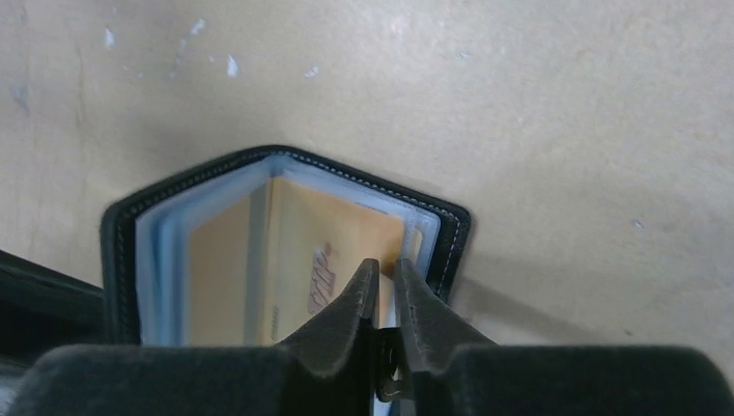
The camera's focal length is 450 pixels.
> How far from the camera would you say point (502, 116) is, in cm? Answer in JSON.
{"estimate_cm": 14}
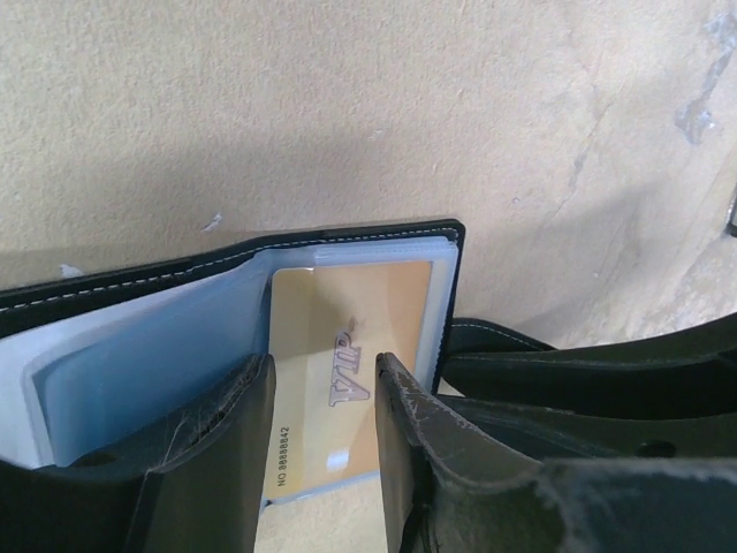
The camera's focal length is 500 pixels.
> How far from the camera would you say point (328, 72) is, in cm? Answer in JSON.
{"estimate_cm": 13}
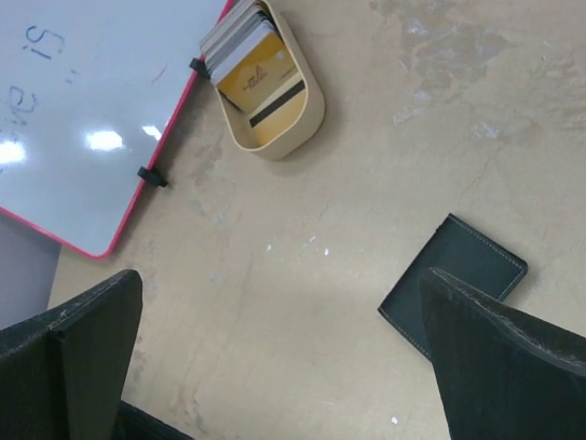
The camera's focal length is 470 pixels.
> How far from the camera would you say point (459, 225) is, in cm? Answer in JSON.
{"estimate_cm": 39}
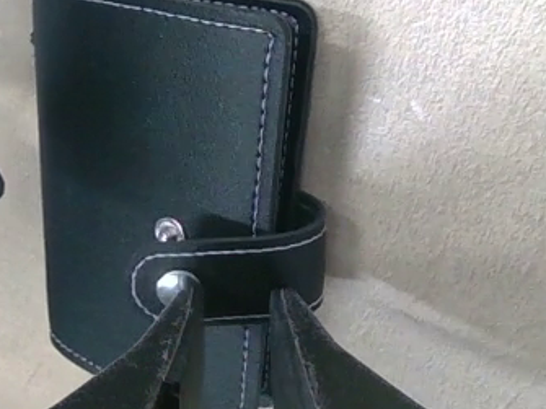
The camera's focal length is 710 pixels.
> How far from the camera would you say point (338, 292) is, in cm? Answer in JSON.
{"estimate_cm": 17}
